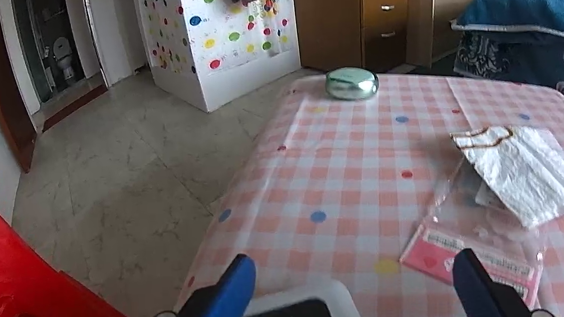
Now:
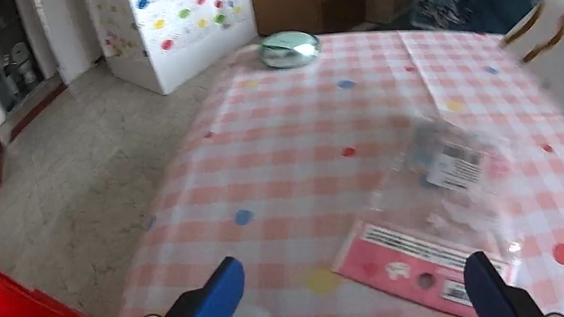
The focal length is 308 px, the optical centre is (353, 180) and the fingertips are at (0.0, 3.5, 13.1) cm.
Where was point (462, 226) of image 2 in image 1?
[501, 237]
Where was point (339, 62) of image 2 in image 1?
[394, 99]
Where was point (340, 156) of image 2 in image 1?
[400, 176]
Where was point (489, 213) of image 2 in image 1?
[522, 229]
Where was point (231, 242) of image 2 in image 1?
[307, 234]
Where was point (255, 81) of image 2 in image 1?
[321, 108]
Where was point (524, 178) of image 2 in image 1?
[548, 204]
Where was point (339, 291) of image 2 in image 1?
[402, 278]
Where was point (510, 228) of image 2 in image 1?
[537, 241]
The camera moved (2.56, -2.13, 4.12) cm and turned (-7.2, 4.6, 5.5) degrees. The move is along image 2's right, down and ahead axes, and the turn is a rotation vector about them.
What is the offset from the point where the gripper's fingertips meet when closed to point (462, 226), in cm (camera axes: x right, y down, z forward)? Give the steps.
Same point in image 1: (501, 237)
Lens distortion: significant, but it mostly cancels in the depth
With the camera's turn undone = (501, 237) rotated by (7.2, -4.6, -5.5) degrees = (473, 184)
Disparity in y = 184 − 226 = -42 px
Pixels from centre = 184 − 180 = 4 px
Depth = (focal length × move down − pixels from centre × move ahead) ÷ disparity = (308 × (-2.13) − 4 × 4.12) ÷ (-42) = (-656.04 − 16.48) ÷ (-42) = -672.52 ÷ (-42) = 16.0 cm
Right of the camera ≈ 6.0 cm
Down from the camera ≈ 2.5 cm
From the fingertips = (right, down, depth) − fingertips = (6.0, 2.5, 16.0) − (0.0, 3.5, 13.1) = (6.0, -1.0, 2.9) cm
Between the fingers? no
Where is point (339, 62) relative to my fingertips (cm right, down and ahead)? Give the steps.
Same point in image 1: (394, 99)
Lens distortion: too large to triangulate
Depth by eye ≈ 31.1 cm
Right of the camera ≈ -1.5 cm
Down from the camera ≈ -12.6 cm
From the fingertips = (right, down, depth) − fingertips = (-1.5, -12.6, 31.1) − (0.0, 3.5, 13.1) = (-1.5, -16.1, 18.0) cm
Between the fingers? no
